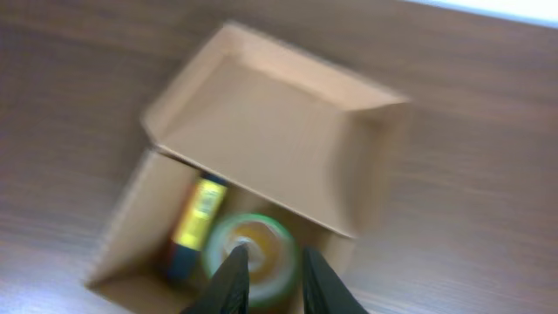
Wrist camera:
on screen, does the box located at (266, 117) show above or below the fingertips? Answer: Above
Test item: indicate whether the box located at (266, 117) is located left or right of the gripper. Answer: Left
